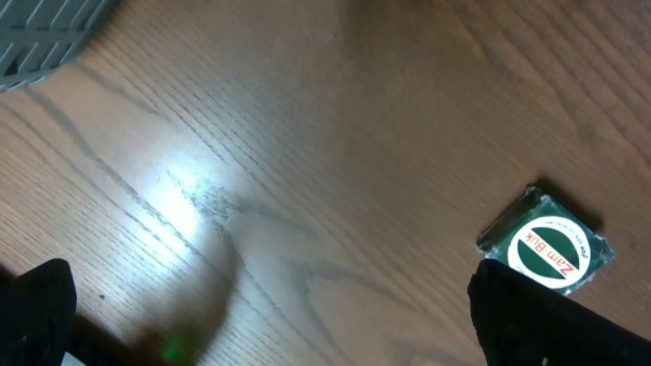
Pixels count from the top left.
Query: The green pack: still ahead of the fingertips after they advance 20 cm in the direction they face? Return JSON.
Result: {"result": false}
Query: Left of the end effector or right of it, where's the green pack? Return JSON.
Result: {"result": "right"}
